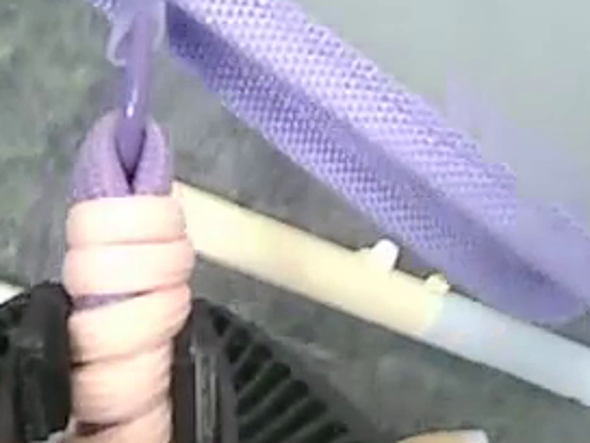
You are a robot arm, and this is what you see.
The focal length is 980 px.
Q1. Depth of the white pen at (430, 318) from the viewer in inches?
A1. 8.4 in

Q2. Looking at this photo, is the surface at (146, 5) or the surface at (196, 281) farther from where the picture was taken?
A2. the surface at (196, 281)

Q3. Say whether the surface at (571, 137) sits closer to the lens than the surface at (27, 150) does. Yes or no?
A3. no

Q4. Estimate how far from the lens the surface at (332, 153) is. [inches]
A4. 7.3 in

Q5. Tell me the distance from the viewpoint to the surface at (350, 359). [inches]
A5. 8.6 in

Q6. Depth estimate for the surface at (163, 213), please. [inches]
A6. 5.3 in

